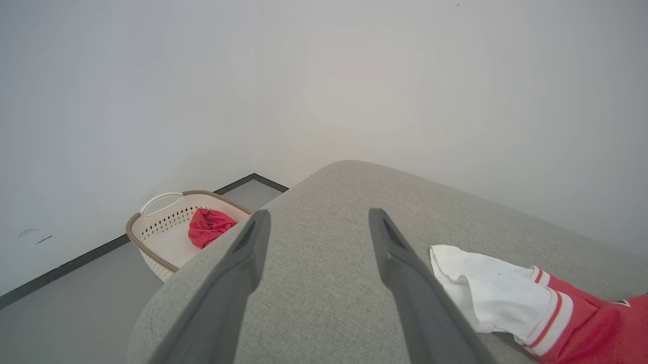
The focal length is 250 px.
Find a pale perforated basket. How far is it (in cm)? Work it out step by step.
Pixel: (156, 229)
Edge pixels: (141, 253), (216, 194)
Size in pixels = √((216 − 141)² + (253 − 194)²) = 95 px
Real size ≈ 24.3 cm
Distance from the camera = focal length × real size ÷ size in pixels = 250 × 24.3 ÷ 95 = 63.9 cm
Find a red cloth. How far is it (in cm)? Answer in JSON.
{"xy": [210, 223], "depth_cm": 64.7}
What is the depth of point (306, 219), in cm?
35.0
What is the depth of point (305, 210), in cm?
37.0
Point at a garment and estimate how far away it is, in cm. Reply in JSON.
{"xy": [572, 327], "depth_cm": 19.4}
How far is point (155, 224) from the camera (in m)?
0.634
